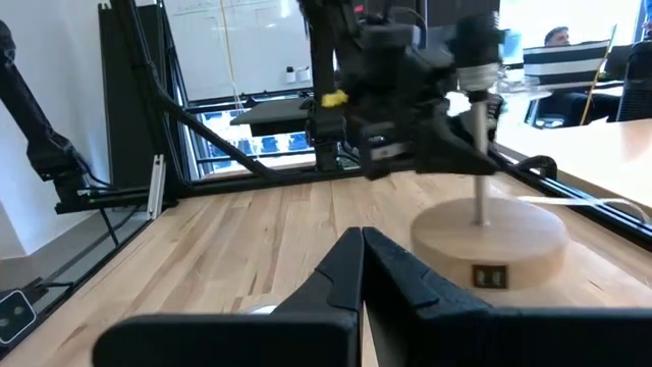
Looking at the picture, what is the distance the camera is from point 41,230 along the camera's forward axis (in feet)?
7.765

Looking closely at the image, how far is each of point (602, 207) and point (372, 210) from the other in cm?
33.9

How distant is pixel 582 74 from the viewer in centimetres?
199.4

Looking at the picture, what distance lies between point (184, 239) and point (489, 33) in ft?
1.727

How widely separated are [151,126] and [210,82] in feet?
8.004

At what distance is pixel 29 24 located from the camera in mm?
2427

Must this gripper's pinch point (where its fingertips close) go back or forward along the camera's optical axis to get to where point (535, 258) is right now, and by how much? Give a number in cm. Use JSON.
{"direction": "forward", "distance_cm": 16.2}

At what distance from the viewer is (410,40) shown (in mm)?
367

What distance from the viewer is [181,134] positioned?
77.1 cm

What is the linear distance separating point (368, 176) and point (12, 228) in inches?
114.69

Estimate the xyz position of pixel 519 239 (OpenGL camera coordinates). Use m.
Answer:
(0.171, -0.050, -0.299)

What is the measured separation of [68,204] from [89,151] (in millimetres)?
2625

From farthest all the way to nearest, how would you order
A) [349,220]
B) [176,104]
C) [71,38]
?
[71,38]
[176,104]
[349,220]

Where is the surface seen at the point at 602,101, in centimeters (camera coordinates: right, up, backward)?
(172.0, 52.6, -207.9)

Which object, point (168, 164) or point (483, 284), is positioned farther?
point (168, 164)

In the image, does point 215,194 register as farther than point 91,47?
No

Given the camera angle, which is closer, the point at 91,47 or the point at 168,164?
the point at 168,164

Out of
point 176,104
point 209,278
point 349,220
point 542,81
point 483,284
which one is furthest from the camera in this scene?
point 542,81

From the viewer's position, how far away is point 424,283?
2.66 inches

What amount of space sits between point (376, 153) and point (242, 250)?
0.924 feet

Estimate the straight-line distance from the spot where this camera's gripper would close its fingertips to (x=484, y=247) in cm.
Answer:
22.8

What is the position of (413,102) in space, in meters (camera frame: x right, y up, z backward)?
(0.085, 0.086, -0.346)

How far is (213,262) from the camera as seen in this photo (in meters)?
0.478

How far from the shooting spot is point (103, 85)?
9.153 feet

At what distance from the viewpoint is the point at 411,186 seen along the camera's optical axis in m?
0.680

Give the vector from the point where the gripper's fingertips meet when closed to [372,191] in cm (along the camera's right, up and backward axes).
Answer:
(7.2, 0.4, -56.9)

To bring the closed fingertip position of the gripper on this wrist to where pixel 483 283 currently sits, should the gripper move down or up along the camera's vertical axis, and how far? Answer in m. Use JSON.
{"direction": "down", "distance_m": 0.067}
